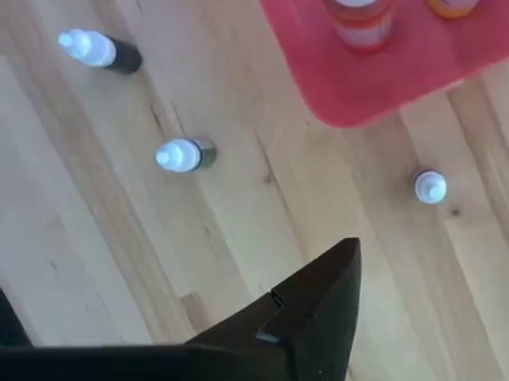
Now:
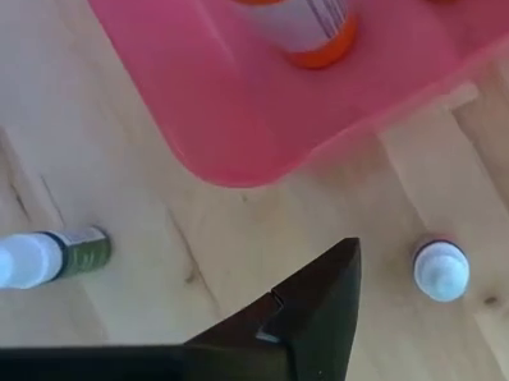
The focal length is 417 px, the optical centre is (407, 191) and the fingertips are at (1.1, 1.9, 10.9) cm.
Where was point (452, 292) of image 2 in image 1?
[436, 197]
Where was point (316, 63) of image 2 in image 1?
[368, 52]
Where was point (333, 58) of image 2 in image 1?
[377, 49]
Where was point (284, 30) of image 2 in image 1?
[361, 39]
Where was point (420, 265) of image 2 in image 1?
[419, 181]
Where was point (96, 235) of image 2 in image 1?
[210, 145]
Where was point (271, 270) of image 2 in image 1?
[321, 181]
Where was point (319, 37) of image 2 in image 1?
[376, 41]
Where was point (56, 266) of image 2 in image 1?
[197, 161]
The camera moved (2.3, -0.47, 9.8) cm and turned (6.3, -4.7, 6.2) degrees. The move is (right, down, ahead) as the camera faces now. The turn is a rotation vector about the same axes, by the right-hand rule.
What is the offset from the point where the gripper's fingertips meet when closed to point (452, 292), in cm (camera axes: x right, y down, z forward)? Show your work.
Match in image 1: (436, 197)
Lens distortion: small
Corrected for the turn = (436, 197) rotated by (-6.3, 4.7, -6.2) degrees = (474, 238)
Disparity in y = 238 - 292 = -54 px
Pixels from centre = 238 - 191 = 47 px
Depth = (focal length × move down - pixels from centre × move ahead) / disparity = (417 × (-0.47) - 47 × 9.8) / (-54) = (-195.99 - 460.6) / (-54) = -656.59 / (-54) = 12.2 cm
Right of the camera = (x - centre x) × depth / focal length = (452 - 407) × 12.2 / 417 = 1.3 cm
Down from the camera = (y - centre y) × depth / focal length = (292 - 191) × 12.2 / 417 = 3.0 cm
Offset = (right, down, depth) - fingertips = (1.3, 3.0, 12.2) - (1.1, 1.9, 10.9) = (0.2, 1.1, 1.3) cm
Between the fingers? maybe
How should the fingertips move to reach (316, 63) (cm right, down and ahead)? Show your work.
Match in image 1: (368, 52)
Lens distortion: small
Corrected for the turn = (368, 52) rotated by (-6.3, 4.7, -6.2) degrees = (391, 105)
Disparity in x = 391 - 316 = 75 px
Pixels from centre = 391 - 407 = -16 px
Depth = (focal length × move right - pixels from centre × move ahead) / disparity = (417 × 2.3 - (-16) × 9.8) / 75 = (959.1 - (-156.8)) / 75 = 1115.9 / 75 = 14.9 cm
Right of the camera = (x - centre x) × depth / focal length = (316 - 407) × 14.9 / 417 = -3.3 cm
Down from the camera = (y - centre y) × depth / focal length = (63 - 191) × 14.9 / 417 = -4.6 cm
Offset = (right, down, depth) - fingertips = (-3.3, -4.6, 14.9) - (1.1, 1.9, 10.9) = (-4.4, -6.5, 4.0) cm
Between the fingers? no
